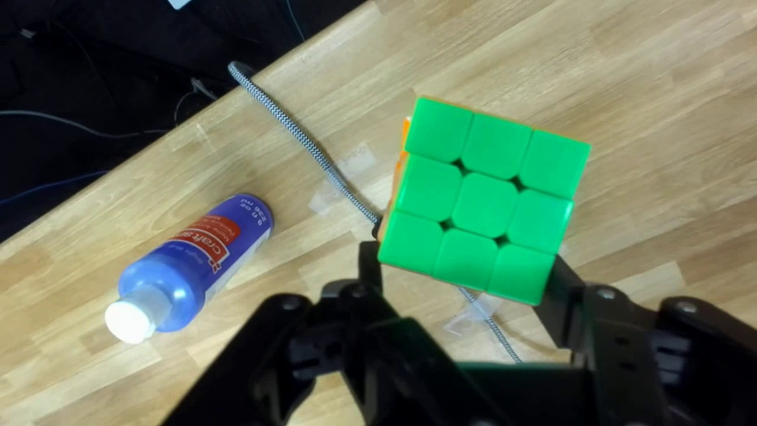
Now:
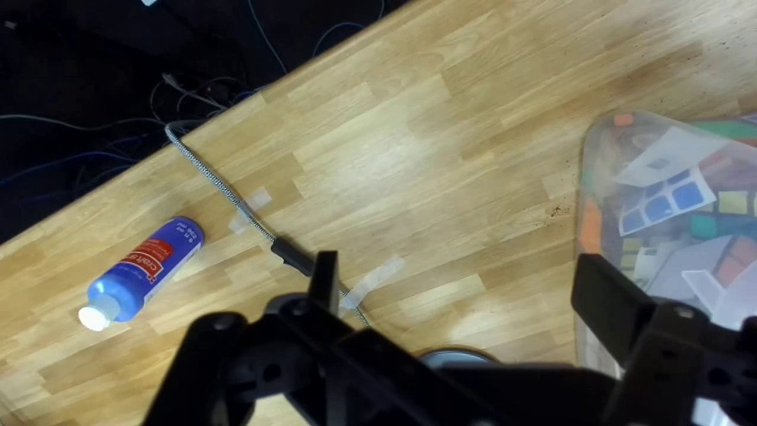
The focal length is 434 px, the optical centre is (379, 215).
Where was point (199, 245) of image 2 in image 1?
[268, 232]
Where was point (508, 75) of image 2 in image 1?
out of view
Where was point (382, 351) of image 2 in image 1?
on the gripper
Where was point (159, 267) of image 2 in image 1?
[225, 251]
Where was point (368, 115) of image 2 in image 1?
[534, 19]
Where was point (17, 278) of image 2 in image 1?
[14, 294]
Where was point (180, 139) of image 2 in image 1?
[250, 79]
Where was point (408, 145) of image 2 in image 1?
[591, 65]
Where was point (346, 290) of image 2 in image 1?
[476, 292]
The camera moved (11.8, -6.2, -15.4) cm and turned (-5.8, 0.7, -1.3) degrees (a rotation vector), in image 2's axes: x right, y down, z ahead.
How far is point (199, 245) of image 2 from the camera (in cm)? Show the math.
Match in image 1: (268, 232)
Lens distortion: small
With the camera's turn undone = (268, 232) rotated by (5.8, -0.7, 1.3) degrees = (262, 185)
Disparity in x = 262 - 199 = 63 px
Pixels from centre = 262 - 379 = -117 px
Depth = (focal length * move right - pixels from centre * move ahead) / disparity = (434 * 11.8 - (-117) * (-15.4)) / 63 = (5121.2 - 1801.8) / 63 = 3319.4 / 63 = 52.7 cm
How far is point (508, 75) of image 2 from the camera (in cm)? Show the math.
Match in image 1: out of view, so can't triangulate
Depth ≈ 41.1 cm
